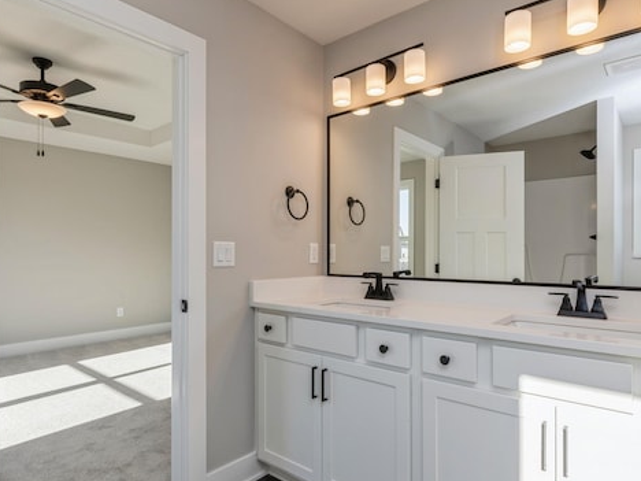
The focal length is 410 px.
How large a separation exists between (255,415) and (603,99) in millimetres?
2138

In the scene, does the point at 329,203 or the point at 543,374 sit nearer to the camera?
the point at 543,374

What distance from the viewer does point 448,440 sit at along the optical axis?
1.39 metres

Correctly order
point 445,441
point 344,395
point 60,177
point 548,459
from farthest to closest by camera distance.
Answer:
1. point 60,177
2. point 344,395
3. point 445,441
4. point 548,459

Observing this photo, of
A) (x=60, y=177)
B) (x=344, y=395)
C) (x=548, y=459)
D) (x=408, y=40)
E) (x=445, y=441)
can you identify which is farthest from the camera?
(x=60, y=177)

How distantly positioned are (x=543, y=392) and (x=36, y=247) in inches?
206

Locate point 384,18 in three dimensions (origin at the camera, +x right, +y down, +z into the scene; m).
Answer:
(0.35, -1.20, 2.27)

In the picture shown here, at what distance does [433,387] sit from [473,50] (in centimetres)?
156

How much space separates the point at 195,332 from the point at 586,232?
1725 millimetres

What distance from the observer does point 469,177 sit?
1.98 m

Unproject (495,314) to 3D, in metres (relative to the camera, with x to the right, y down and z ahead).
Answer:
(0.74, 0.32, 1.69)

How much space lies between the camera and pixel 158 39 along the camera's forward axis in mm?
1773

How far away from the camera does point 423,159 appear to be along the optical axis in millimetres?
2160

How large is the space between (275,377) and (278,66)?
1658 millimetres

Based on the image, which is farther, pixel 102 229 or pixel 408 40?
pixel 102 229

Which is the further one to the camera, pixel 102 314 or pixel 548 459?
pixel 102 314

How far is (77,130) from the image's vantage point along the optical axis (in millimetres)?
4423

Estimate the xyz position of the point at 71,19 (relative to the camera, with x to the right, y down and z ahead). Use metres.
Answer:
(-0.92, -0.81, 1.59)

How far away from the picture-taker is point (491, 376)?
51.5 inches

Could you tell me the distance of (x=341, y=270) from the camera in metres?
2.43

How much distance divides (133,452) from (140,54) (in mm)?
2558

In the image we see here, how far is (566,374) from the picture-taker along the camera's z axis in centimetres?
116

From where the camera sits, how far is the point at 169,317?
587 centimetres
